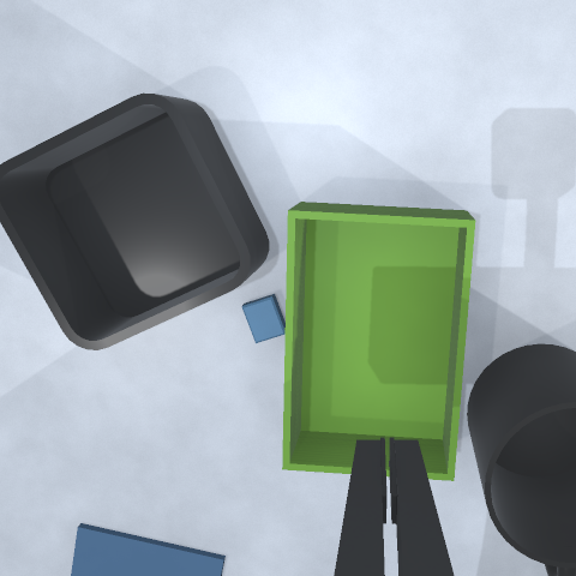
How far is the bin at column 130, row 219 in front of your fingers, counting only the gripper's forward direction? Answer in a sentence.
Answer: The gripper's remaining advance to be level with the bin at column 130, row 219 is 26.5 cm.
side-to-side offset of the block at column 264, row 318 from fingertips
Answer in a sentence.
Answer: With respect to the gripper tips, the lateral displacement of the block at column 264, row 318 is 6.5 cm to the left.
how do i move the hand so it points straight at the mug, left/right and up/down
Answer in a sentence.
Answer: Pointing the fingers straight at the mug calls for a shift of 11.7 cm to the right and 18.2 cm down.
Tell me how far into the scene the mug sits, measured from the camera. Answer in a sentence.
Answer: Seen from the camera, the mug lies at a depth of 42.0 cm.
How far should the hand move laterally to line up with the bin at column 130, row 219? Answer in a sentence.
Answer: The left-right offset of the bin at column 130, row 219 with respect to the end effector is 14.3 cm to the left.
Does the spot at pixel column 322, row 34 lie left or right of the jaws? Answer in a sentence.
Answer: For alignment with the spot at pixel column 322, row 34, the direction of travel is left.
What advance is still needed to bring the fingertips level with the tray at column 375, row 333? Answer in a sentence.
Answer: Along where the gripper points, the separation between its tips and the tray at column 375, row 333 is 24.3 cm.
